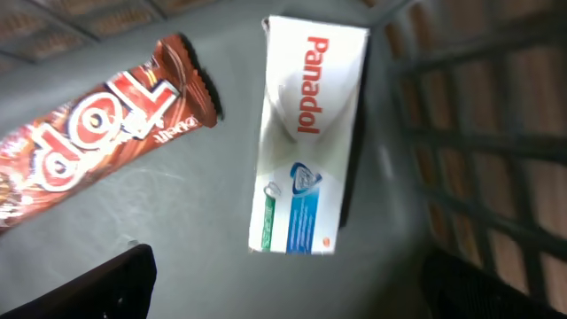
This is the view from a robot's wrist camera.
<question>How distant is the brown chocolate bar at (97,134) from the gripper fingertips? Answer in a sentence.</question>
<answer>The separation between the fingertips and the brown chocolate bar at (97,134) measures 0.119 m.</answer>
<question>Before grasping, in my camera's picture, do I need to go up or down to point straight at the white medicine box at (306,134)? Answer in a sentence.</question>
<answer>To be aimed dead at the white medicine box at (306,134), I should move in my camera view up.</answer>
<question>Estimate how far the white medicine box at (306,134) sits to the left or right of the gripper tips. Answer in a sentence.</question>
<answer>Relative to the jaws, the side-to-side position of the white medicine box at (306,134) is 0.011 m right.</answer>
